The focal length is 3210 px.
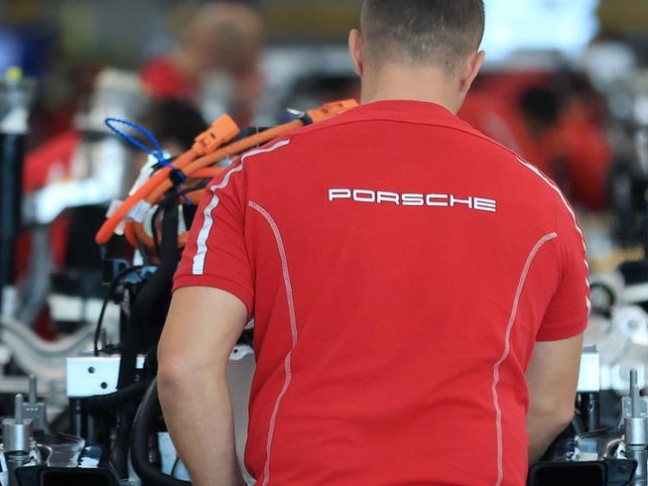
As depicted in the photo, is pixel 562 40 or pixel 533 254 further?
pixel 562 40

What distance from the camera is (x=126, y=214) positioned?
8115 millimetres

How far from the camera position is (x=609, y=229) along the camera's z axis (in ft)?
61.6

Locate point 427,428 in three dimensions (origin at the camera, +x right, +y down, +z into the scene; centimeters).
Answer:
(18, 32, 557)

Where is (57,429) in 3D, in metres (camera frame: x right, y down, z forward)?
(-0.81, 0.57, 9.73)

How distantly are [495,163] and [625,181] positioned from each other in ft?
35.0

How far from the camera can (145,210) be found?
8207 millimetres

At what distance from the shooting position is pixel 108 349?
28.0 ft

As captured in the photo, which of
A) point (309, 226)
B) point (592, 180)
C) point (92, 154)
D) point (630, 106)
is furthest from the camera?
point (592, 180)

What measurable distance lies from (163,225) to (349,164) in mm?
2143

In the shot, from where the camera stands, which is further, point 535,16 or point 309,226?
point 535,16

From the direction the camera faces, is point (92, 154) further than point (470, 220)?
Yes

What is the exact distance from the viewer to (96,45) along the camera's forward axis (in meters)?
39.5

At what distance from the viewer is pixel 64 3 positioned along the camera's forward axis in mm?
39994

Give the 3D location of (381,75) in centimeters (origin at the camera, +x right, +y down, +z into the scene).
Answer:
(11, -31, 598)

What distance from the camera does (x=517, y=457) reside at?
581 cm

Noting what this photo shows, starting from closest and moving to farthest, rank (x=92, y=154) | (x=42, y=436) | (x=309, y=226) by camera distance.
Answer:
(x=309, y=226), (x=42, y=436), (x=92, y=154)

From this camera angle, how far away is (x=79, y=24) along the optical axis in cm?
4011

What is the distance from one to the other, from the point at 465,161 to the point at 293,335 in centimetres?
46

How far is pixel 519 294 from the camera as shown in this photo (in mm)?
5796

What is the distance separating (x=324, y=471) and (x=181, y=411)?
362mm

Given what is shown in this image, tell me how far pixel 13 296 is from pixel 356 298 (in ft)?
22.2

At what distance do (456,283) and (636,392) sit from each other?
139cm
